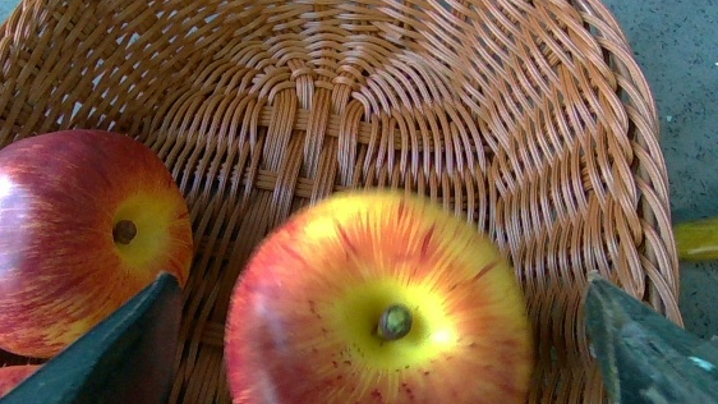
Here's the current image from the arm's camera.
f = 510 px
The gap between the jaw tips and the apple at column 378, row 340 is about 0.5 inches.
